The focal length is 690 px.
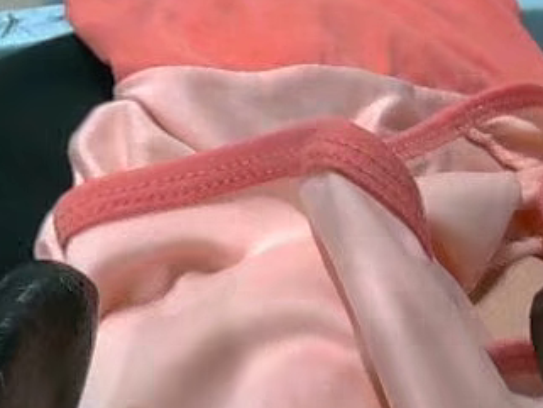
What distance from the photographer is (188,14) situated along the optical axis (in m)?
0.25

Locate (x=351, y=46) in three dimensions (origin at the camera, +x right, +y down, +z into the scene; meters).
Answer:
(0.028, -0.054, 0.246)

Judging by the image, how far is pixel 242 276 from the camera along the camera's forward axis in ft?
0.46

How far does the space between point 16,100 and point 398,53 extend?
0.13 meters

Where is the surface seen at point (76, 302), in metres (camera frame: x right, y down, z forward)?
(-0.026, 0.013, 0.092)

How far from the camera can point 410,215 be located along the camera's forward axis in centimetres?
13.7

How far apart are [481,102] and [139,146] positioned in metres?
0.10

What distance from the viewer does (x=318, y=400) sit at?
11.3 cm

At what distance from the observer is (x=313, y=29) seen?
0.25 metres

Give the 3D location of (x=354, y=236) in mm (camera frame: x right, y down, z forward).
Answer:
(15, 6, 128)

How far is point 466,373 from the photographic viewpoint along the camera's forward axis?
10.7 cm

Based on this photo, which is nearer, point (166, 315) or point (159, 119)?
point (166, 315)

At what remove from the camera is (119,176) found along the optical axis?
17.5cm

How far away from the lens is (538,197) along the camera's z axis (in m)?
0.18

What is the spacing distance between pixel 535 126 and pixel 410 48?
5.5cm

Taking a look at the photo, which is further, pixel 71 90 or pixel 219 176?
pixel 71 90

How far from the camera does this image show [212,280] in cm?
14.4

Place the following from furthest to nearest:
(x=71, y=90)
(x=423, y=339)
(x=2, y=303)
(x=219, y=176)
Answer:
(x=71, y=90) > (x=219, y=176) > (x=423, y=339) > (x=2, y=303)

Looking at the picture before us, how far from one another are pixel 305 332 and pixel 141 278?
0.04 meters

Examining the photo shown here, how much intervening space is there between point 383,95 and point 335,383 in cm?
12.5

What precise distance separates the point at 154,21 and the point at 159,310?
137 millimetres

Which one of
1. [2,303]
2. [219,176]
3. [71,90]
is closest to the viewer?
[2,303]

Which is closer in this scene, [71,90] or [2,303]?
[2,303]
